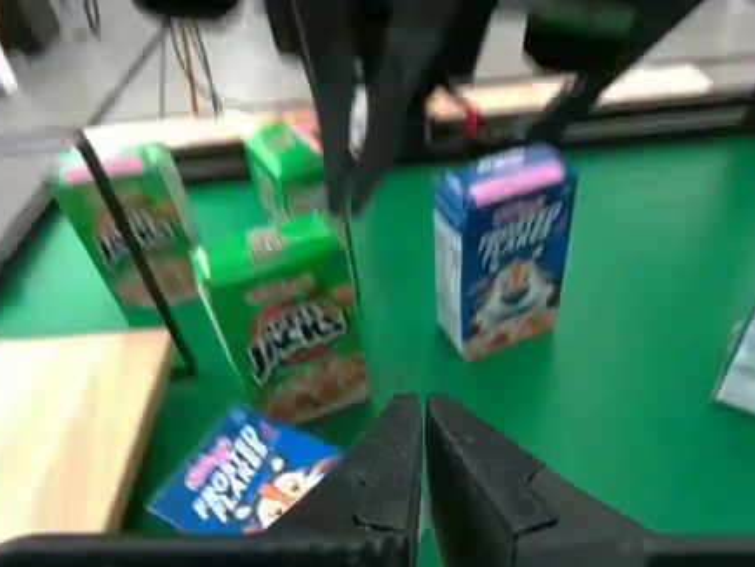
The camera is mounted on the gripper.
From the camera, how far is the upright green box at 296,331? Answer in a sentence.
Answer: Looking through the camera, the upright green box at 296,331 is about 0.30 m away.
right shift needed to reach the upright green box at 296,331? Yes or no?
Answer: no
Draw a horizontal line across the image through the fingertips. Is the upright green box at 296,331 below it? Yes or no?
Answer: No.
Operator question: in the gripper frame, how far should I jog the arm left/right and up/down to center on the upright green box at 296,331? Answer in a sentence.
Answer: To center the upright green box at 296,331 on the tool axis, the gripper moves 0.05 m to the left and 0.05 m down.
